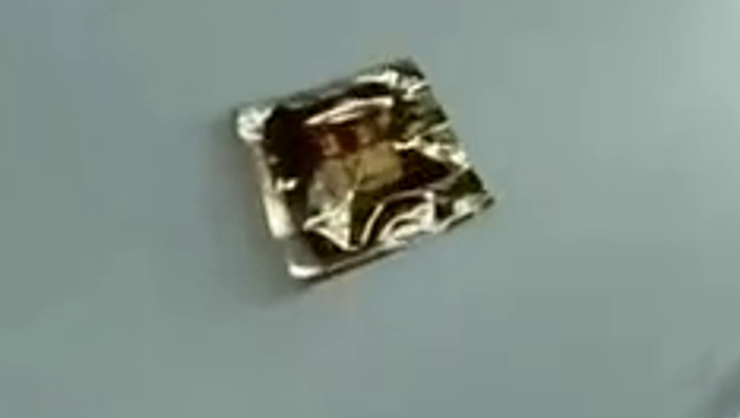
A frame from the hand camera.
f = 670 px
[request] How far is the crinkled gold foil packet from me, looking through this camera?
[reply] 20.0 centimetres
[request] For a two-finger grasp, how wide is the crinkled gold foil packet?
[reply] 6.2 centimetres
